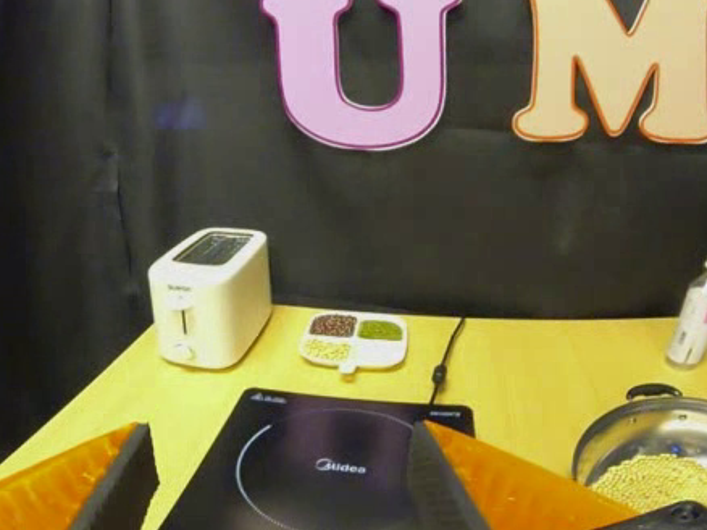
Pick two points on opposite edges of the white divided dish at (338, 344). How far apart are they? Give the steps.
Actual span ≈ 15.8 cm
Opposite edges: (299, 344), (405, 344)
Span in pixels = 405 - 299 = 106 px
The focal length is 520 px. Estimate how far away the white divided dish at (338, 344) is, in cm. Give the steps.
Distance = focal length × actual span / span in pixels = 520 × 15.8 / 106 = 77.5 cm
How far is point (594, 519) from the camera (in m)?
0.074
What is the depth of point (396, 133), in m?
0.773
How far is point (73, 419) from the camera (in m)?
0.572
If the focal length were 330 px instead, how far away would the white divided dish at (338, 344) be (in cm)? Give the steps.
Distance = focal length × actual span / span in pixels = 330 × 15.8 / 106 = 49.2 cm
